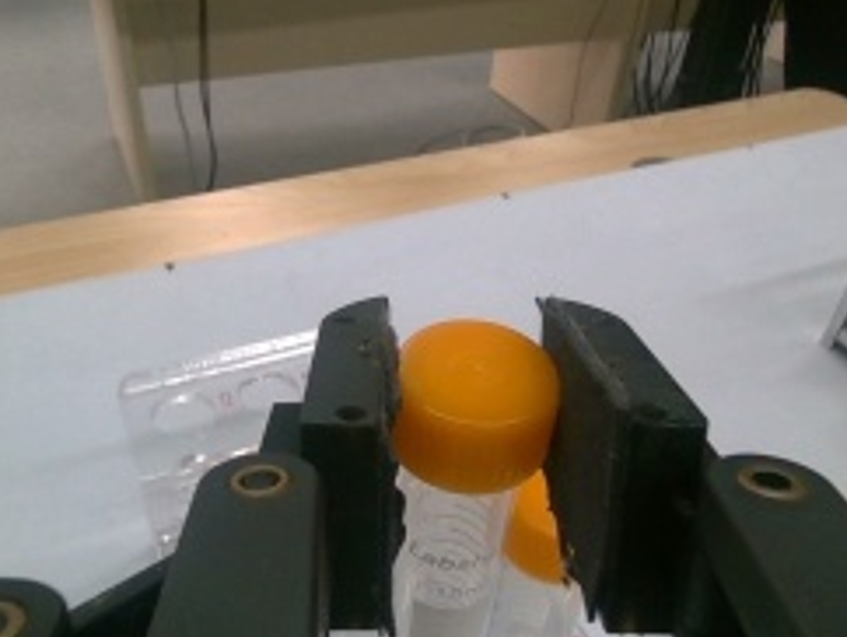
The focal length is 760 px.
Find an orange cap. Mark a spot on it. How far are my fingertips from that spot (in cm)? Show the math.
Where the fingertips would meet: pixel (455, 367), depth ≈ 11.2 cm
Orange cap: pixel (477, 379), depth ≈ 9.4 cm
Forward = object depth - fingertip depth = 9.4 - 11.2 = -1.8 cm
Right of the fingertips ≈ 0.1 cm
Down from the fingertips ≈ 0.1 cm
Straight-line distance = sqrt(forward^2 + right^2 + down^2) = sqrt((-1.8)^2 + 0.1^2 + 0.1^2) = 1.8 cm
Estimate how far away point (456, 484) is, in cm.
9.4
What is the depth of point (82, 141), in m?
2.066
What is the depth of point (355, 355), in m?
0.091
